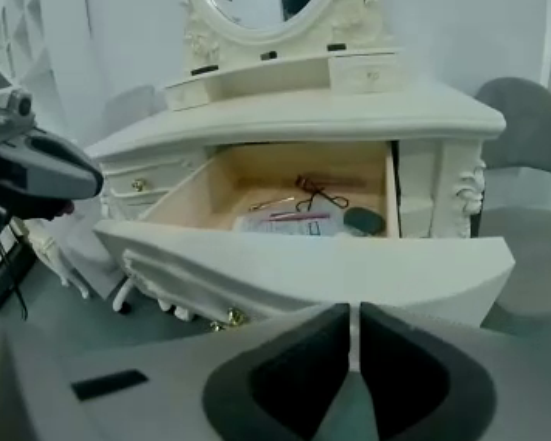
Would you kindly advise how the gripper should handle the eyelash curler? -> Grip it gently by its handles and lift it slowly, so that its thin frame doesn't bend or catch on the nearby items.
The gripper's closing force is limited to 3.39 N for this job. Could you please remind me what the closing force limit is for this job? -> The closing force limit for this job is 3.39 N.
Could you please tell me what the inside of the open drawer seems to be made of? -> The inside of the drawer seems to be made of light-coloured wood.
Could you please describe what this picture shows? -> A gripper faces an ornate white dressing table with a mirror, whose open drawer holds a few small items, while part of another robotic device is visible at the left.
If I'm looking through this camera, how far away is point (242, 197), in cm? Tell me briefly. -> Roughly 45.4 cm.
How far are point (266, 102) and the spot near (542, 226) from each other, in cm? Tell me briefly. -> Approximately 77.0 cm.
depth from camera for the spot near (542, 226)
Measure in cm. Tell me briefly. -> Somewhere near 34.3 cm.
